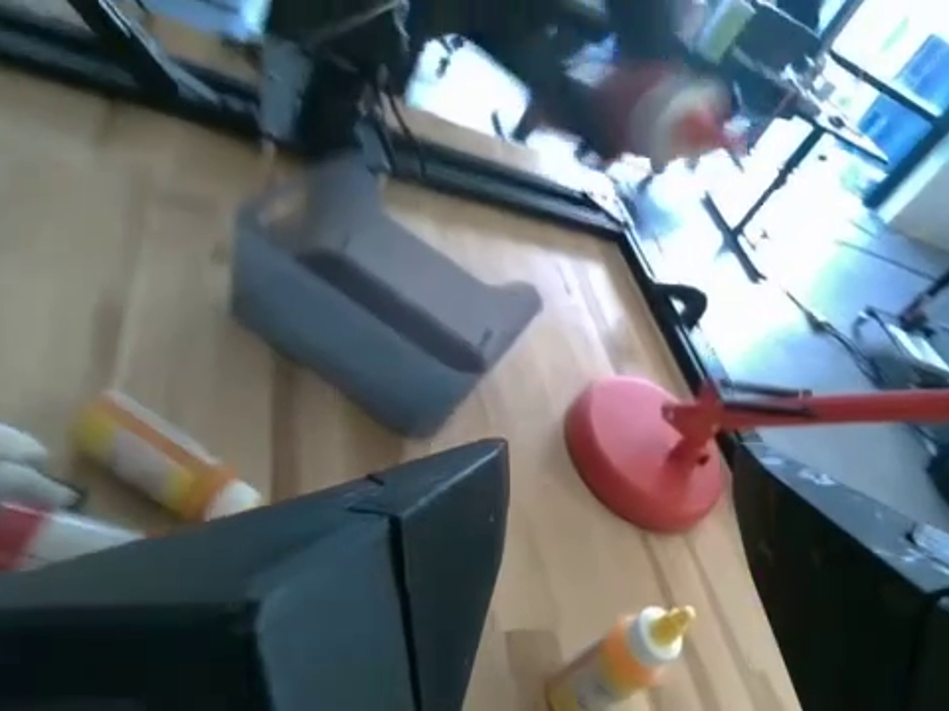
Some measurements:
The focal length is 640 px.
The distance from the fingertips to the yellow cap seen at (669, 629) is 24.3cm.
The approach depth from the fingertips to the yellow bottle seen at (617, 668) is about 15.7cm.
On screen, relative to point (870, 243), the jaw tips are lower.
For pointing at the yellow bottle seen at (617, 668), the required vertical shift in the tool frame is down.
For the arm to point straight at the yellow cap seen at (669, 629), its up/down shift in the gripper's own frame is 18.3cm down.
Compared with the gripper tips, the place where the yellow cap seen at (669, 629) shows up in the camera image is lower.
